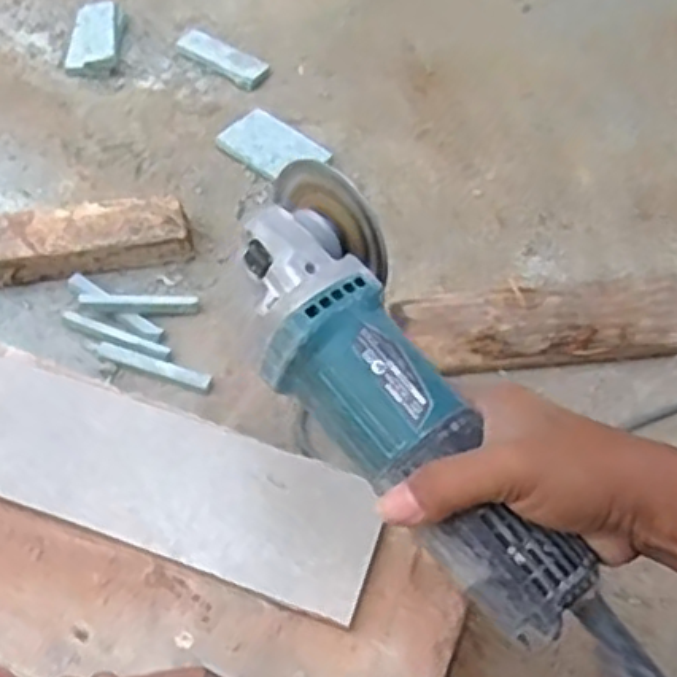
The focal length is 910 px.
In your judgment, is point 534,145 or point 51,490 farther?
point 534,145

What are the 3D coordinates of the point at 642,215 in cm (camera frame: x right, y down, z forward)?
(26.7, -10.8, 84.5)

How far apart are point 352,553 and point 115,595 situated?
0.149 meters

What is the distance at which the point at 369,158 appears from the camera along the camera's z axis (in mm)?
872

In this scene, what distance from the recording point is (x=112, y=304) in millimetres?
753

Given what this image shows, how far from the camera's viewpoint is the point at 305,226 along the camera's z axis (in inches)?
18.63

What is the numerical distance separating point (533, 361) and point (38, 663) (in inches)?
17.27

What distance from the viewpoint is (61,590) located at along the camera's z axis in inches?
21.33

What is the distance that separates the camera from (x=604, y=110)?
91.3 cm

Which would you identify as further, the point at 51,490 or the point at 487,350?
the point at 487,350

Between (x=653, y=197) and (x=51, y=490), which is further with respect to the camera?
(x=653, y=197)

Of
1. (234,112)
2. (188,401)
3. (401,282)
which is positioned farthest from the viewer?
(234,112)

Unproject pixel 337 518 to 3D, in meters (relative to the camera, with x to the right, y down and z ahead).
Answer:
(-0.001, 0.113, 0.562)

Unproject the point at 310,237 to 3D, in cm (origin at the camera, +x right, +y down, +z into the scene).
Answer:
(-1.5, -5.1, 46.7)

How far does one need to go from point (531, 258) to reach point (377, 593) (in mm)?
376

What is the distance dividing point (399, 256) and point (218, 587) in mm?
378

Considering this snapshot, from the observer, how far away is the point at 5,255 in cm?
75.6

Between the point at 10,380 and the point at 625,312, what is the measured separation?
473 millimetres

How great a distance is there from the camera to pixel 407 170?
0.877 metres

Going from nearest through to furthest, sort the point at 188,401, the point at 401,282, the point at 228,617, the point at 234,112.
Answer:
the point at 228,617 → the point at 188,401 → the point at 401,282 → the point at 234,112

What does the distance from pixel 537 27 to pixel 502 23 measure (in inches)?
1.44

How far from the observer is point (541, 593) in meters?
0.406

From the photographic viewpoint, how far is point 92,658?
520mm
